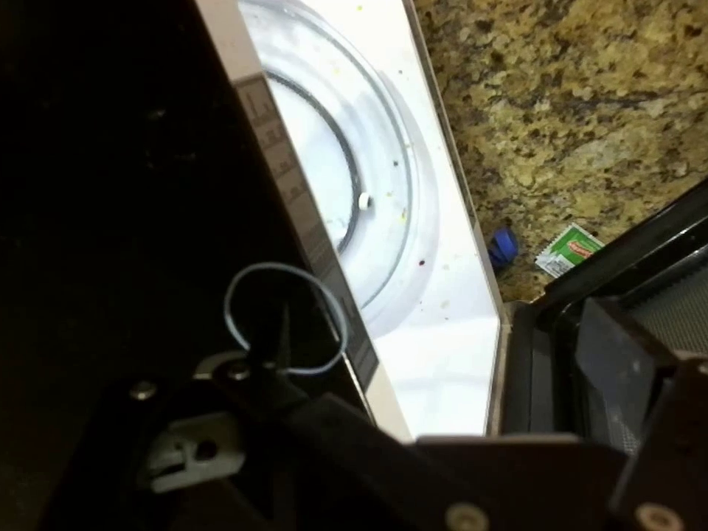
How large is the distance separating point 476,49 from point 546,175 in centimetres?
10.4

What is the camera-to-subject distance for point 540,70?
37.4 cm

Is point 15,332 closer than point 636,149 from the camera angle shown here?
Yes

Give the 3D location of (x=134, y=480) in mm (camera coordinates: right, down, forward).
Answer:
(-34, 33, 83)

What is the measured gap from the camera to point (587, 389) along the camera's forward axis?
30.8cm

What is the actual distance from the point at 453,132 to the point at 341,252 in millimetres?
123

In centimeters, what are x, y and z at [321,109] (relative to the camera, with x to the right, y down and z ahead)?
(-2.3, -10.7, 37.0)

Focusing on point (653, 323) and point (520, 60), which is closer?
point (653, 323)

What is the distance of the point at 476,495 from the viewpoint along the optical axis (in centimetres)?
7.3

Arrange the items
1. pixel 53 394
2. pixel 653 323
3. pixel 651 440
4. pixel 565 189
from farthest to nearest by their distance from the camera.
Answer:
pixel 565 189 → pixel 653 323 → pixel 53 394 → pixel 651 440

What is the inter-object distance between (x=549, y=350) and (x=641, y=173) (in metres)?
0.145

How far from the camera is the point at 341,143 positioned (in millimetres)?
377

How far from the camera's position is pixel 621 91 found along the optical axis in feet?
1.202

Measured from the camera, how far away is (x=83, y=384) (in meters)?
0.204

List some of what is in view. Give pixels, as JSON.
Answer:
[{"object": "thin white ring", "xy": [340, 313]}]

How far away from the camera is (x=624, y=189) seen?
1.289 feet

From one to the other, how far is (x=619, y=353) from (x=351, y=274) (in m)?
0.280

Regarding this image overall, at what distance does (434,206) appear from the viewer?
1.234 feet
